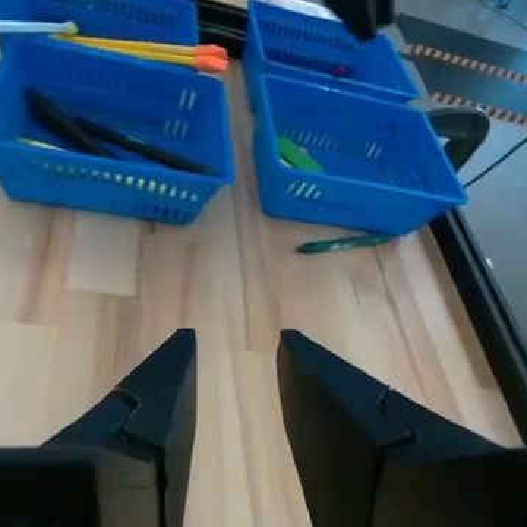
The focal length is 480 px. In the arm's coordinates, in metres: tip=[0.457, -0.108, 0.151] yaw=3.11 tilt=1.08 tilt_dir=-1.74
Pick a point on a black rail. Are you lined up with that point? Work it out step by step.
Black rail: pixel (494, 293)
Spot straight below the gripper: (135, 511)
Offset right in the picture: about 0.253 m
Offset up in the picture: about 0.158 m
Picture right, in the arm's axes = (cos(yaw), sin(yaw)) = (cos(3.11), sin(3.11)) = (-1.000, 0.032)
Picture up, in the arm's axes = (-sin(yaw), cos(yaw)) = (-0.032, -1.000)
Move = offset right * picture right + offset up * picture up = 0.253 * (-1.000, 0.032) + 0.158 * (-0.032, -1.000) = (-0.258, -0.150) m
Target = tip + move = (0.457, -0.108) + (-0.258, -0.150) = (0.199, -0.258) m
Length of the move = sqrt((-0.258)^2 + (-0.150)^2) = 0.298 m
Lined up (within 0.02 m)? 0.298 >= 0.02, so no
